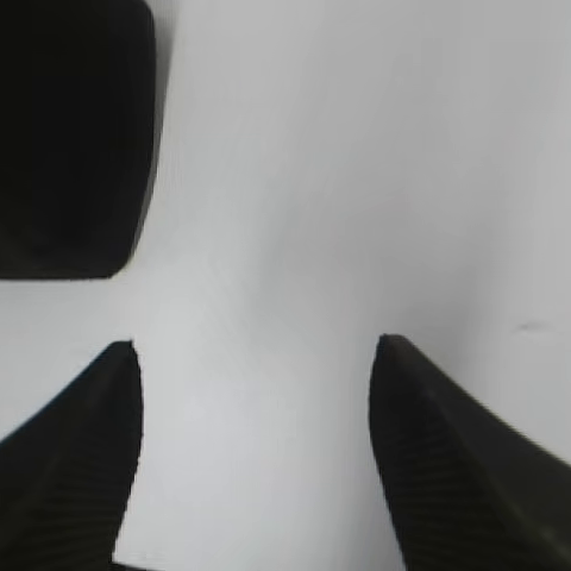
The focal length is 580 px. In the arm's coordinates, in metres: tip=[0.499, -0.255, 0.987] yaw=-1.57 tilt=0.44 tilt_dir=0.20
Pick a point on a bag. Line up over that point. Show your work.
Bag: at (12, 132)
Where the gripper would land: (286, 311)
Gap right in the image ≈ -0.095 m
Gap up in the image ≈ 0.074 m
Image right, in the arm's axes = (cos(yaw), sin(yaw)) = (cos(-1.57), sin(-1.57)) = (0.001, -1.000)
Image up, in the arm's axes = (-sin(yaw), cos(yaw)) = (1.000, 0.001)
Move = gap right × image right + gap up × image up = -0.095 × (0.001, -1.000) + 0.074 × (1.000, 0.001) = (0.074, 0.095) m
New position = tip + move = (0.499, -0.255) + (0.074, 0.095) = (0.573, -0.160) m
Length of the move = √(0.074² + 0.095²) = 0.120 m
Lined up already (within 0.02 m)? 0.120 ≥ 0.02, so no
